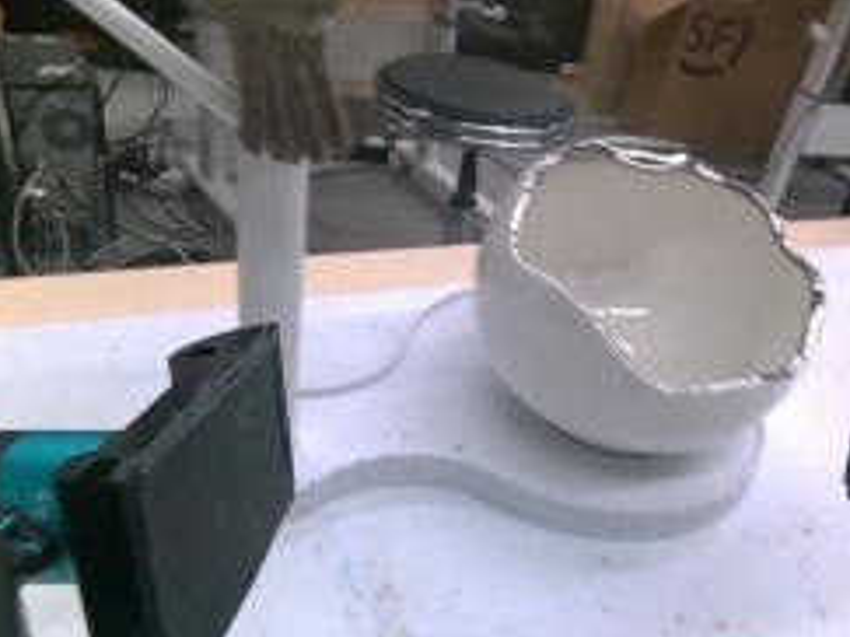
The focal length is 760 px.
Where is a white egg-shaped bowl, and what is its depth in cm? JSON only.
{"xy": [638, 292], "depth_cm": 35.4}
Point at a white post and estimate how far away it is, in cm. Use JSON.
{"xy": [274, 239], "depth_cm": 22.3}
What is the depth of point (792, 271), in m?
0.31
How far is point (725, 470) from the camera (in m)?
0.32
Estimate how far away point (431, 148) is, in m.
2.12
